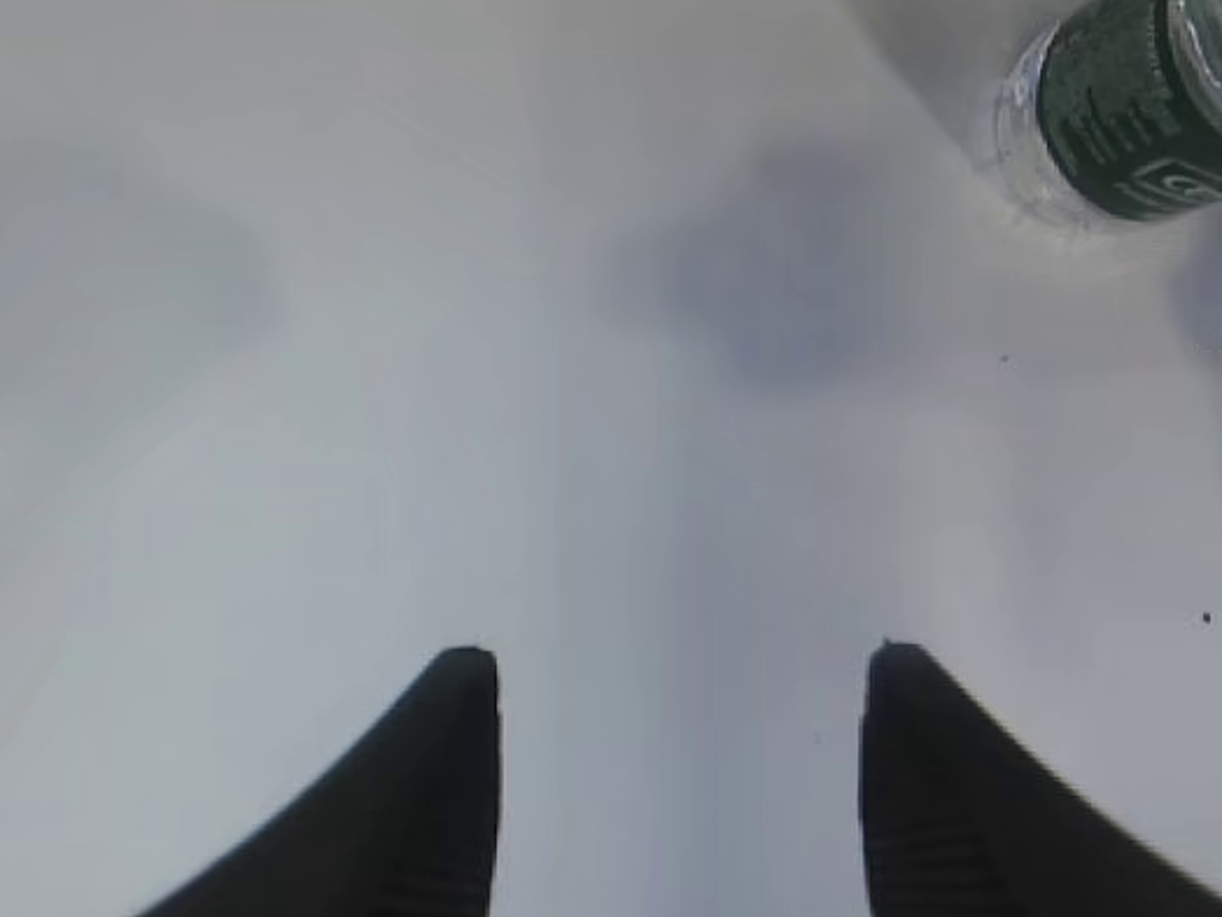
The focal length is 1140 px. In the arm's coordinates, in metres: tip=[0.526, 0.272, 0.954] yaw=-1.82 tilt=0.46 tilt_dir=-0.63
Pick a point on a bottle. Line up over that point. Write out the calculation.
Bottle: pixel (1199, 71)
Going straight down, the gripper lands at: (549, 589)
Gap right in the picture ≈ 0.124 m
Gap up in the picture ≈ 0.112 m
Picture right, in the arm's axes = (cos(yaw), sin(yaw)) = (cos(-1.82), sin(-1.82)) = (-0.247, -0.969)
Picture up, in the arm's axes = (-sin(yaw), cos(yaw)) = (0.969, -0.247)
Move = gap right * picture right + gap up * picture up = 0.124 * (-0.247, -0.969) + 0.112 * (0.969, -0.247) = (0.078, -0.148) m
Goal = tip + move = (0.526, 0.272) + (0.078, -0.148) = (0.604, 0.124) m
Length of the move = sqrt(0.078^2 + (-0.148)^2) = 0.167 m
Already lined up (within 0.02 m)? 0.167 >= 0.02, so no
